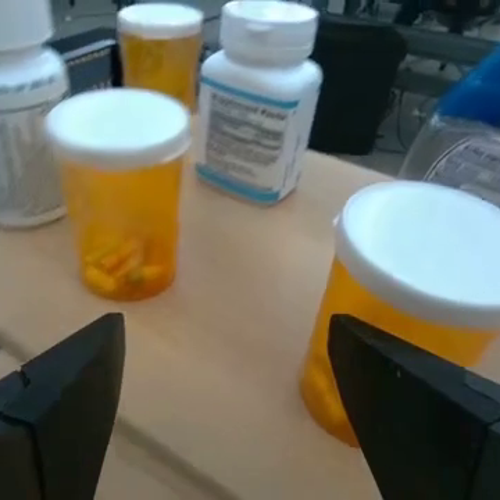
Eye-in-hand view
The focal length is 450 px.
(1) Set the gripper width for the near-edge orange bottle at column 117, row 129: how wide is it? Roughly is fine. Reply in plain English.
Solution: Measured across, the near-edge orange bottle at column 117, row 129 comes to 4 centimeters.
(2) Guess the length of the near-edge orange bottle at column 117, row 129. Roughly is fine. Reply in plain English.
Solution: The overall length of the near-edge orange bottle at column 117, row 129 works out to 7 centimeters.
